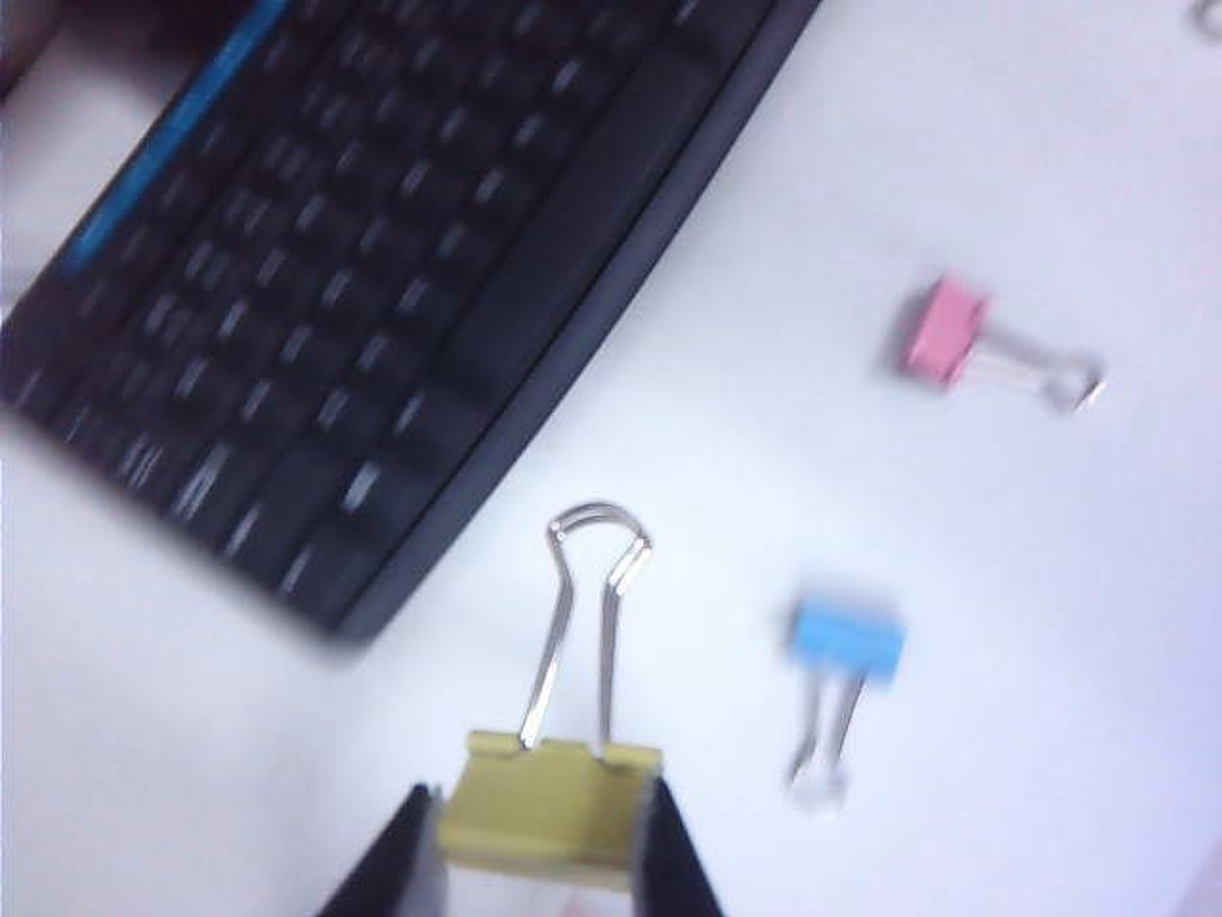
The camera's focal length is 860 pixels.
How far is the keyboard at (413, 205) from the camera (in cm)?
25.0
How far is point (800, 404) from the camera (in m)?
0.23
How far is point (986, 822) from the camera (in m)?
0.21
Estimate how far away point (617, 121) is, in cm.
23.2
